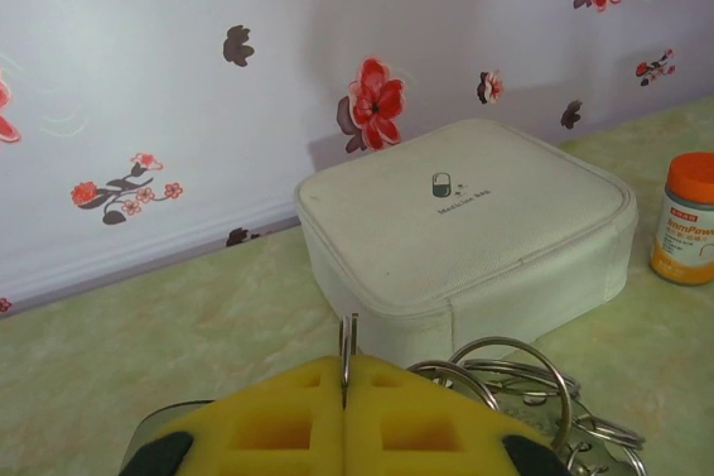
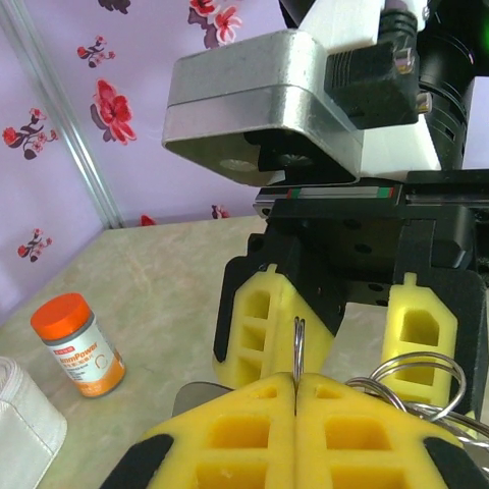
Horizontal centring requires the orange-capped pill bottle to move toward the right.
